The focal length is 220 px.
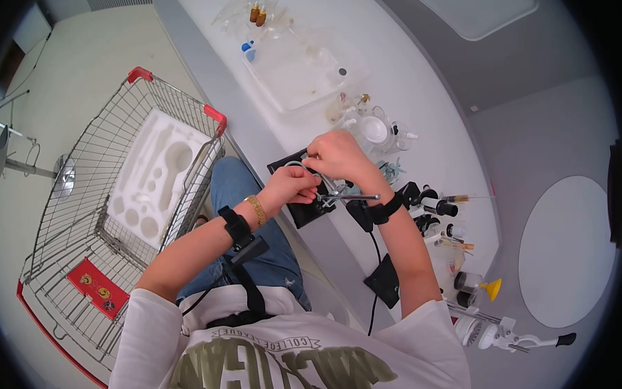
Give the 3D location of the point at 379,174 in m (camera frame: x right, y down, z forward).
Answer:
(0.122, -0.035, 0.367)

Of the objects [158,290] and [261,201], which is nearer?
[158,290]

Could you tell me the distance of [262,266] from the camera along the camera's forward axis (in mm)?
452

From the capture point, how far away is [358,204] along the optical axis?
1.305 feet

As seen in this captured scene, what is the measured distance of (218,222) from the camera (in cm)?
32.1

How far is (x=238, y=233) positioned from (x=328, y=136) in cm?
22.5

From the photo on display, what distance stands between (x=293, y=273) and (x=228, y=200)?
0.875 feet

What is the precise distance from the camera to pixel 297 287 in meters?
0.428

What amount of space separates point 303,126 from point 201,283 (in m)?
0.498

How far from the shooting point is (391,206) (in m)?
0.355

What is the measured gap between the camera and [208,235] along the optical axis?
0.302 m

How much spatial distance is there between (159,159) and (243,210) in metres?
0.504

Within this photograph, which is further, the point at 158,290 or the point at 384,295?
the point at 384,295

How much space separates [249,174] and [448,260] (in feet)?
3.109

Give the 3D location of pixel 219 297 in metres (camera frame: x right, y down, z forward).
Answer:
(-0.164, 0.188, 0.330)

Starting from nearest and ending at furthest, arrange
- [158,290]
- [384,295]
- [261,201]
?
[158,290], [261,201], [384,295]

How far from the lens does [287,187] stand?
0.385 metres

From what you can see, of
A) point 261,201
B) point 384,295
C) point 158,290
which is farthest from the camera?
point 384,295

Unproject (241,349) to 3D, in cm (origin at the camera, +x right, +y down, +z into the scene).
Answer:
(-7.1, 16.4, 17.3)

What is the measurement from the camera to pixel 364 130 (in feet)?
1.877

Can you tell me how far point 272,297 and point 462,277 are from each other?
1075 millimetres

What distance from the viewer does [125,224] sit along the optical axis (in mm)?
570
